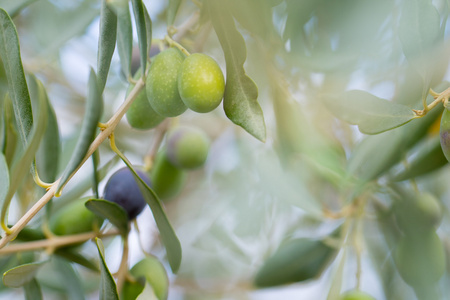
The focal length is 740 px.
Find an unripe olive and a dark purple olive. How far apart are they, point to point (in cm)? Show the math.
Unripe olive: at (165, 83), depth ≈ 24.1 cm
Dark purple olive: at (126, 191), depth ≈ 28.8 cm
Gap across the image ≈ 4.2 cm
Depth gap = 28.8 − 24.1 = 4.7 cm
Distance = √(gap across the image² + depth gap²) = √(4.2² + 4.7²) = 6.3 cm
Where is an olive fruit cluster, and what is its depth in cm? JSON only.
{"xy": [177, 88], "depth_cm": 24.3}
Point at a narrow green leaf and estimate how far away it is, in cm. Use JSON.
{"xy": [85, 129], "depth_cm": 21.7}
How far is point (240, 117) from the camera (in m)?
0.237
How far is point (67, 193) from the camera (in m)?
0.344
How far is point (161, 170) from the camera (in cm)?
34.7
